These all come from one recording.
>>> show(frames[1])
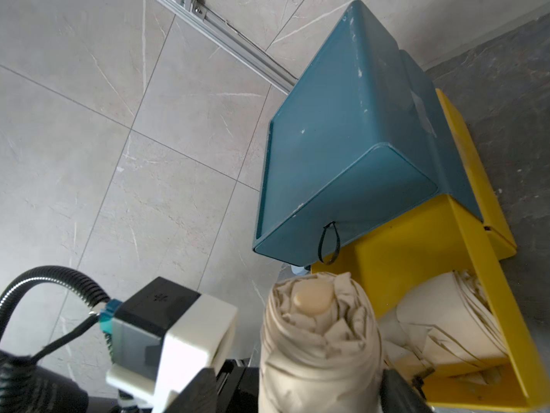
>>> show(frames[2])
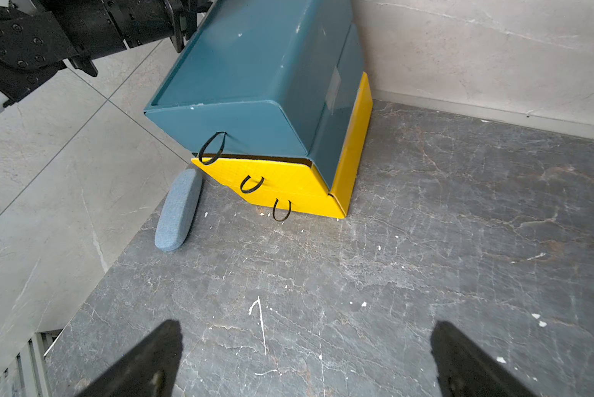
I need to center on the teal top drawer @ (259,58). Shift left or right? left
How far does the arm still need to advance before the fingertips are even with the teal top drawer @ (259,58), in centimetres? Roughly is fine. 21 cm
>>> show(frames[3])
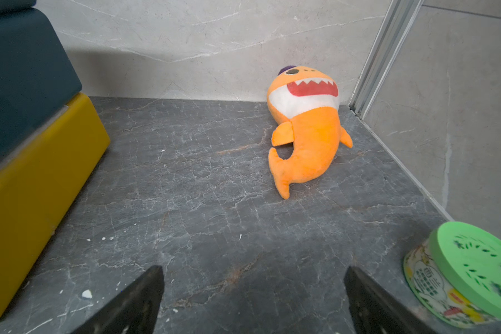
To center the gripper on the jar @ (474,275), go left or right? right
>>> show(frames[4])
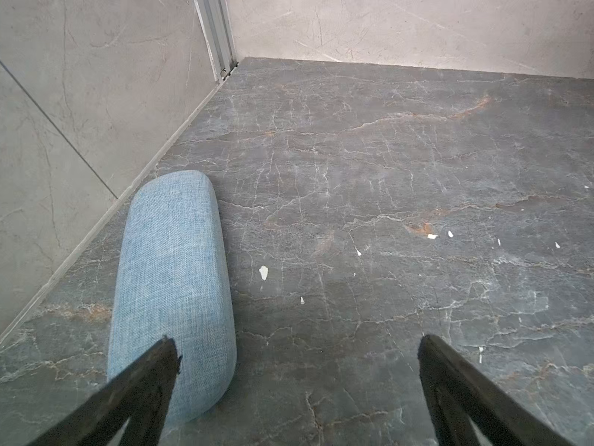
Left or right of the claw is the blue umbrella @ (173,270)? left
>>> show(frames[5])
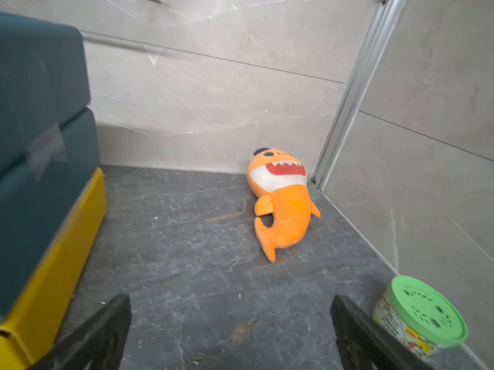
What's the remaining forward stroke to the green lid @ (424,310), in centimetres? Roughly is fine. 8 cm
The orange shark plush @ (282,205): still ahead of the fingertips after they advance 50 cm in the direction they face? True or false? false
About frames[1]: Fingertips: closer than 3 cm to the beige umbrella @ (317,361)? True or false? true
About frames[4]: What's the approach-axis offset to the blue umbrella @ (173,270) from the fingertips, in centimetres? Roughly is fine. 5 cm
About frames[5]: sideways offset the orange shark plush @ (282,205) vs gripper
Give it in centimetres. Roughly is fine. right by 7 cm
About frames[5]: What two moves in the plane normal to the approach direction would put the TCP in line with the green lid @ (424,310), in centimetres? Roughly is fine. right by 20 cm, down by 13 cm
